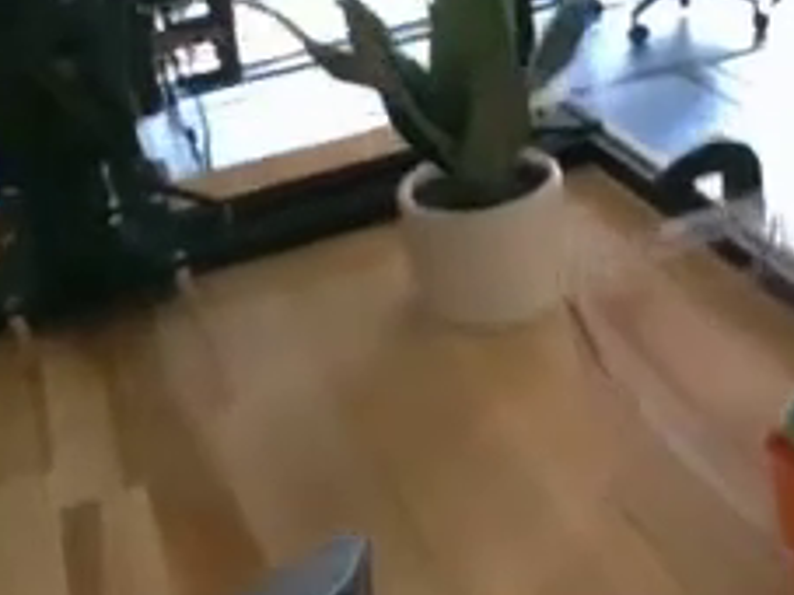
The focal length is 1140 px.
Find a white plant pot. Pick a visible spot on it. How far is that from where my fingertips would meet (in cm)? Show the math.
Where the fingertips would meet: at (632, 580), depth ≈ 10.9 cm
White plant pot: at (487, 257), depth ≈ 64.7 cm
Ahead = object depth − fingertip depth = 64.7 − 10.9 = 53.8 cm
Right of the fingertips ≈ -3.0 cm
Down from the fingertips ≈ -9.2 cm
Total distance = √(ahead² + right² + down²) = √(53.8² + (-3.0)² + (-9.2)²) = 54.7 cm
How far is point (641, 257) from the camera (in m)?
0.72
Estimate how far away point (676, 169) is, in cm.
76.2
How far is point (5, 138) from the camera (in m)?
0.55
